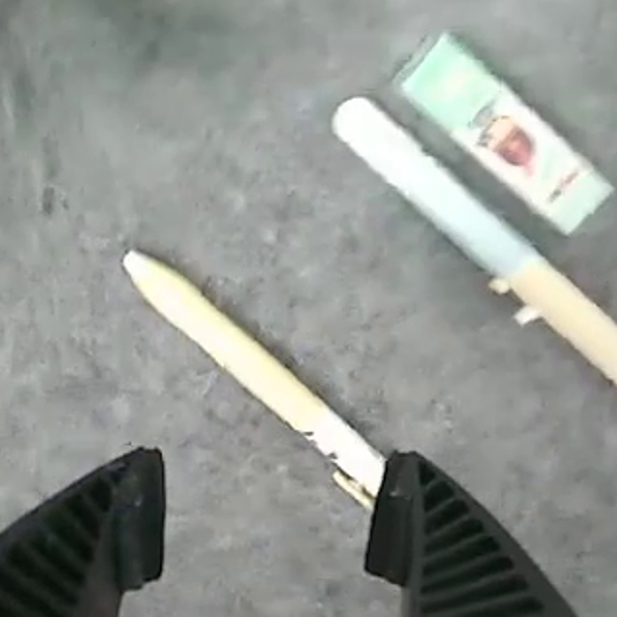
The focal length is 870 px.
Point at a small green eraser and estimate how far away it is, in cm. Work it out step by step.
Pixel: (444, 81)
Edges: (418, 57), (588, 214)
Apparent span = √((588 - 418)² + (214 - 57)²) = 231 px
True span ≈ 6.3 cm
Distance from the camera = focal length · true span / apparent span = 870 · 6.3 / 231 = 23.7 cm
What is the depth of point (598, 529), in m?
0.259
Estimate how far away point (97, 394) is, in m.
0.244
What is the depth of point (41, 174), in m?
0.229
